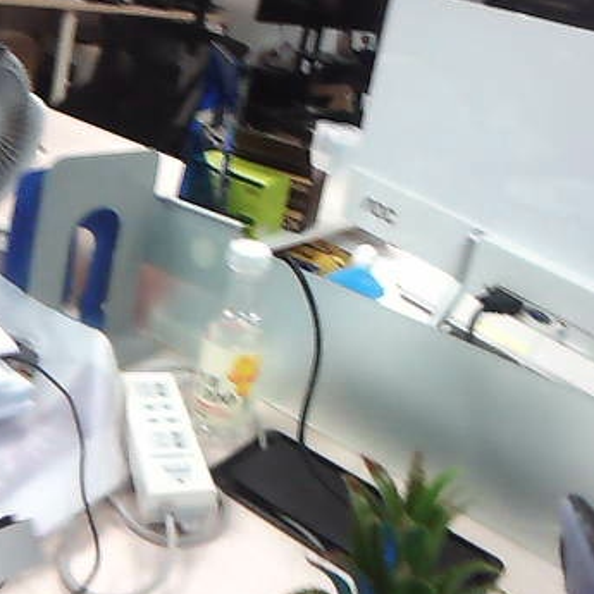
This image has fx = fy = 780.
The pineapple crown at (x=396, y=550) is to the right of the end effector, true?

Yes.

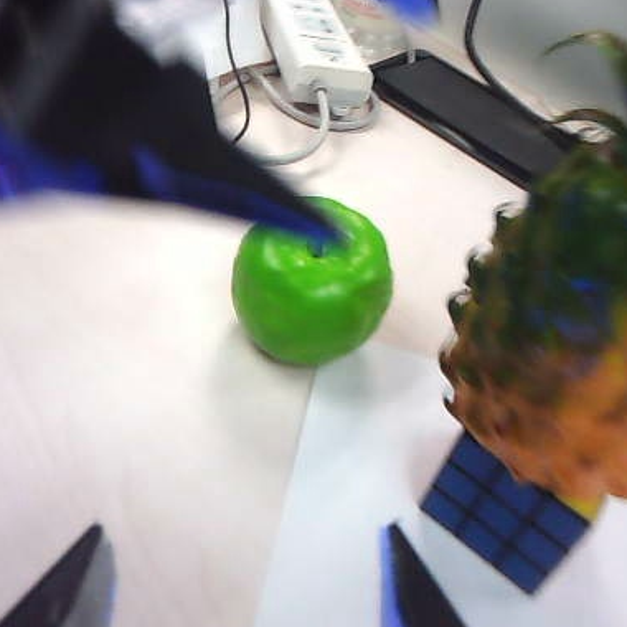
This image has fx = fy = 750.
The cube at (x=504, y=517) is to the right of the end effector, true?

Yes.

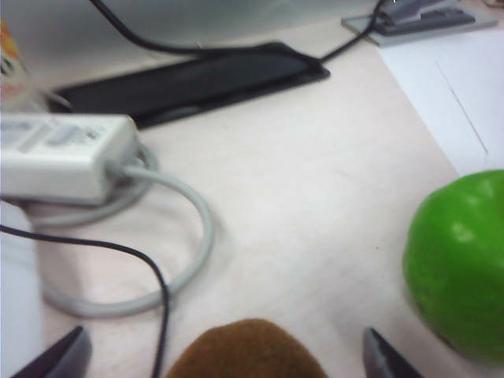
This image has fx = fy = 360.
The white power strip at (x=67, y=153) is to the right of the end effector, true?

No.

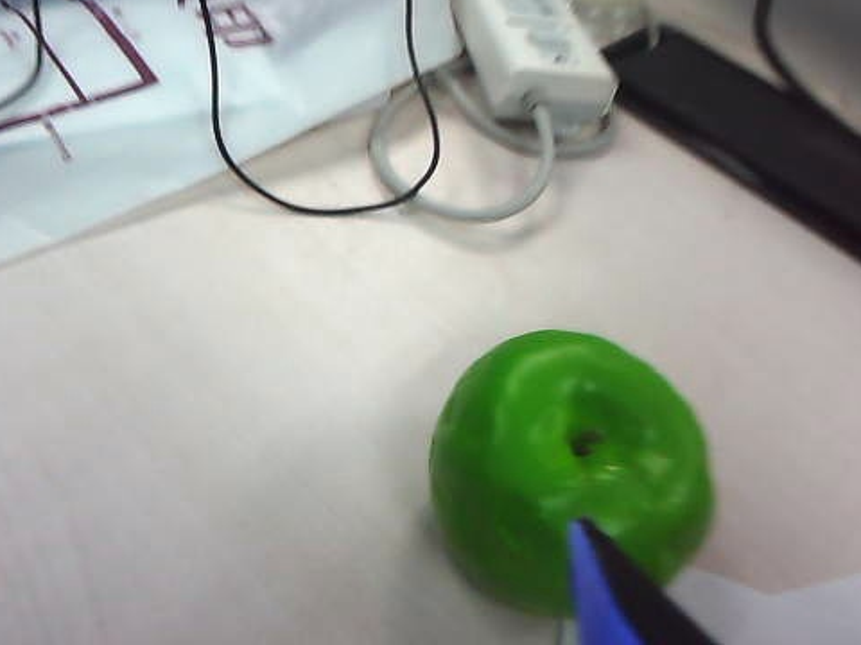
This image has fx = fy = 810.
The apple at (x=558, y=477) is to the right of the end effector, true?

Yes.

